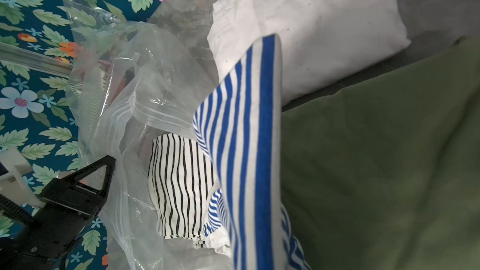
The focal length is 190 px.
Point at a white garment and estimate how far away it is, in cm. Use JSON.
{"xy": [340, 29], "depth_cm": 19.4}
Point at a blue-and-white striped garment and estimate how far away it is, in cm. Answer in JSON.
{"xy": [236, 119], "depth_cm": 7.5}
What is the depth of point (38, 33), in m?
0.523
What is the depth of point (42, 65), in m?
0.610
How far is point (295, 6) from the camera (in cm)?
21.8
